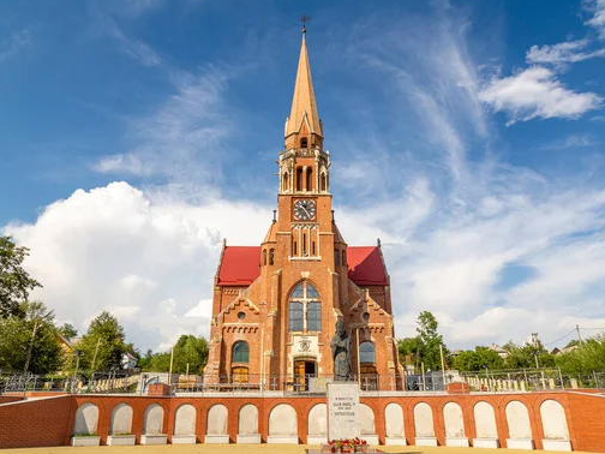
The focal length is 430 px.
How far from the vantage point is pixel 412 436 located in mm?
24512

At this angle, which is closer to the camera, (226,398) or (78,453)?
(78,453)

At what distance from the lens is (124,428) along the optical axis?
22812mm

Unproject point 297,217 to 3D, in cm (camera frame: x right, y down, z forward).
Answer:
(-50, -82, 3966)

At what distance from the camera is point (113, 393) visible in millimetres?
23872

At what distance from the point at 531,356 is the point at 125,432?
59.7 m

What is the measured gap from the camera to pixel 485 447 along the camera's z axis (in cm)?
2355

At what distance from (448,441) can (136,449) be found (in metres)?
16.7

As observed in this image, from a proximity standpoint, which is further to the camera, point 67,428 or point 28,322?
point 28,322

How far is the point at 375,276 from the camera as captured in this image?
44.9m

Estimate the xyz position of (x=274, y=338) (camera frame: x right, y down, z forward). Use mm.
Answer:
(-2296, 9051, 34677)

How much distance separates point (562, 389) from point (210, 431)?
773 inches

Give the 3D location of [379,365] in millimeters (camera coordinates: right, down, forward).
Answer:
(6458, 11582, 35576)

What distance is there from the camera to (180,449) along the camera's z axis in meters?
20.5

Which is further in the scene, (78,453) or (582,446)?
(582,446)

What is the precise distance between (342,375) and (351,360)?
200 inches

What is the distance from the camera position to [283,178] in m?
41.8

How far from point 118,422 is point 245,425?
6.87 metres

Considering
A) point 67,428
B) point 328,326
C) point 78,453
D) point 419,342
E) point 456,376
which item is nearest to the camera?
point 78,453

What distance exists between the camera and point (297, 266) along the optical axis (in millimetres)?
37685

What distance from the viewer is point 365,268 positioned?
1808 inches

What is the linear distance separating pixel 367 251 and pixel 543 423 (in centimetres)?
2700

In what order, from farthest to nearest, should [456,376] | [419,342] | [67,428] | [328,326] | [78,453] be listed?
[419,342] → [328,326] → [456,376] → [67,428] → [78,453]
